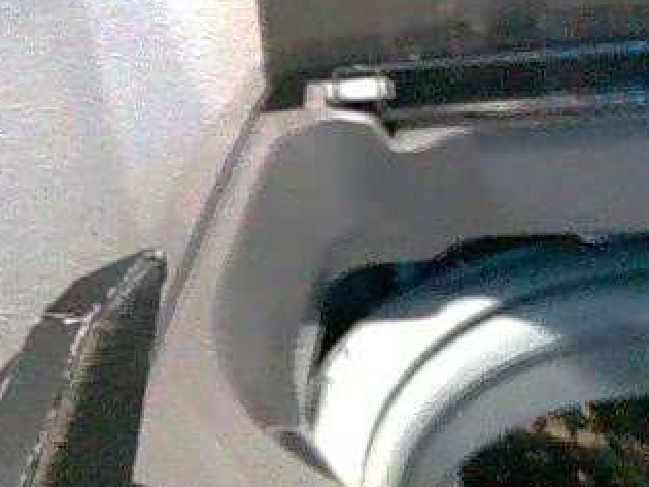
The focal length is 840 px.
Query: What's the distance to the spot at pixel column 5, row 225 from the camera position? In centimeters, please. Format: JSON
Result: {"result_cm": 47.1}
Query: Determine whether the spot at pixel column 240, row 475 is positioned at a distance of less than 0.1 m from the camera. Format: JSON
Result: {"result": false}
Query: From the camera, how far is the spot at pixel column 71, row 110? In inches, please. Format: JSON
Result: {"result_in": 22.4}
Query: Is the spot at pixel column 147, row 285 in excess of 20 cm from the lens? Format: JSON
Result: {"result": false}
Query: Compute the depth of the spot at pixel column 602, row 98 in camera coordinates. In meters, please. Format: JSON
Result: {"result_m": 0.426}
